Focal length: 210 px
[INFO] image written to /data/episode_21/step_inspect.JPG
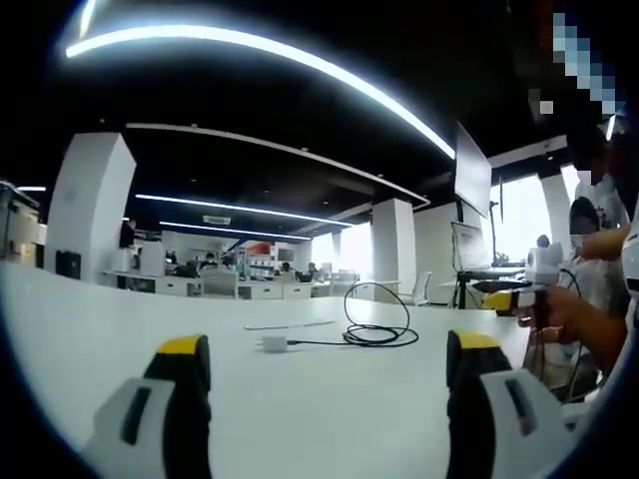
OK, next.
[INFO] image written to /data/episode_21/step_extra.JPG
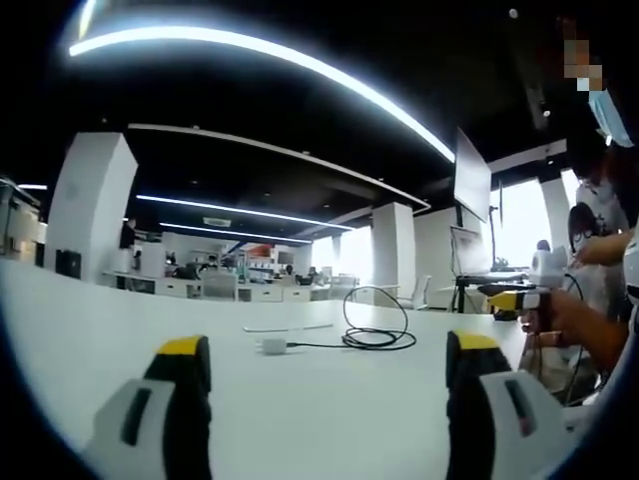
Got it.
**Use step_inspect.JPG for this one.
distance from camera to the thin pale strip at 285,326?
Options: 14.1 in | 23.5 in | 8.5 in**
23.5 in

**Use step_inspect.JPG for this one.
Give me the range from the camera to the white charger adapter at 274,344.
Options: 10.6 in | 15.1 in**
15.1 in

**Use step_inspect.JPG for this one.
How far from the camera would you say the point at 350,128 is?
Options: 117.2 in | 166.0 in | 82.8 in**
117.2 in

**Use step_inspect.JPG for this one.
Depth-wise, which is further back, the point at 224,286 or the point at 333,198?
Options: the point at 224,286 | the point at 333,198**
the point at 333,198

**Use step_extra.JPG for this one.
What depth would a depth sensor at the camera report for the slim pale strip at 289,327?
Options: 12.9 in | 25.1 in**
25.1 in

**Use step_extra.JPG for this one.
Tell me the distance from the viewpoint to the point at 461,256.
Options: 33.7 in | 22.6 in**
33.7 in

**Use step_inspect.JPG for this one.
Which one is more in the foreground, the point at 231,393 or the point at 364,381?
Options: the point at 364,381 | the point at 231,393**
the point at 231,393

